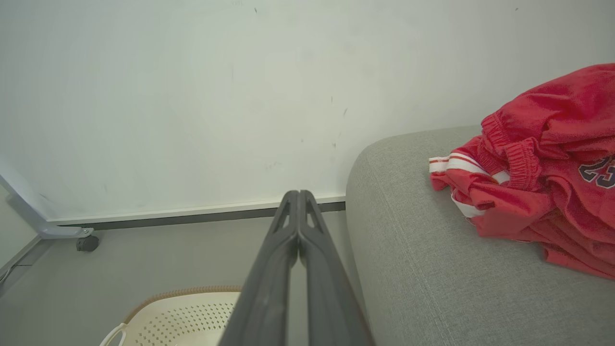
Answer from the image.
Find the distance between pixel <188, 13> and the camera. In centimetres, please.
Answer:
Maybe 48.3 cm.
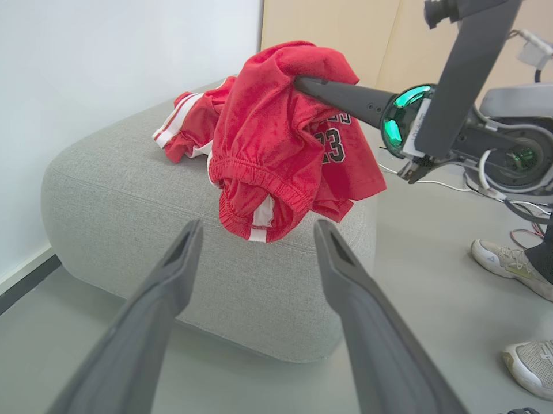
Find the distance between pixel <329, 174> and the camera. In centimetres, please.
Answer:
Maybe 29.6 cm.
